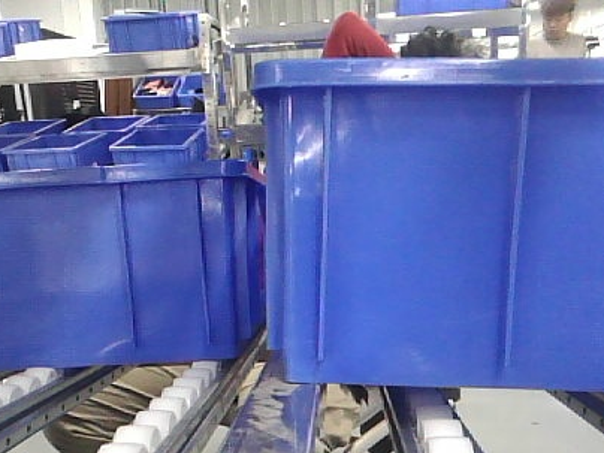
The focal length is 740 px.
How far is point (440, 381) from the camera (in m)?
0.43
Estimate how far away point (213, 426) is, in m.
0.56
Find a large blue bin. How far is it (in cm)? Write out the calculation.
Pixel: (512, 223)
Edge pixels: (512, 62), (512, 384)
Size in pixels = 384 - 62 = 322 px
Physical size ≈ 17.3 cm
Depth = focal length · physical size / size in pixels = 740 · 17.3 / 322 = 39.8 cm
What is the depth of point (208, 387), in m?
0.58
